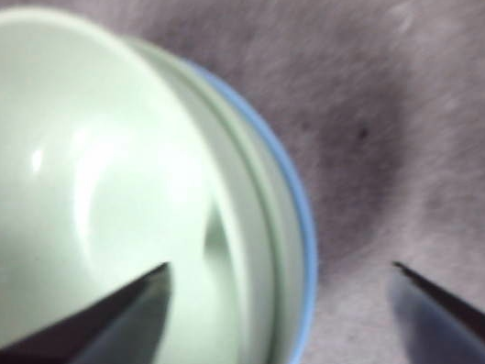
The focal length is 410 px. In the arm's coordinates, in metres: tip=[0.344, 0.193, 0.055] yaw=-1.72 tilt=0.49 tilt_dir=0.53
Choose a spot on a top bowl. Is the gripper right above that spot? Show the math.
Top bowl: at (83, 185)
Where the gripper would land: (312, 256)
Error right in the picture ≈ -0.089 m
Error up in the picture ≈ 0.028 m
Picture right, in the arm's axes = (cos(yaw), sin(yaw)) = (cos(-1.72), sin(-1.72)) = (-0.149, -0.989)
Picture up, in the arm's axes = (-sin(yaw), cos(yaw)) = (0.989, -0.149)
Move = error right × picture right + error up × picture up = -0.089 × (-0.149, -0.989) + 0.028 × (0.989, -0.149) = (0.041, 0.084) m
Target = tip + move = (0.344, 0.193) + (0.041, 0.084) = (0.385, 0.277) m
Distance to move = √(0.041² + 0.084²) = 0.093 m
Lined up (within 0.02 m)? 0.093 ≥ 0.02, so no
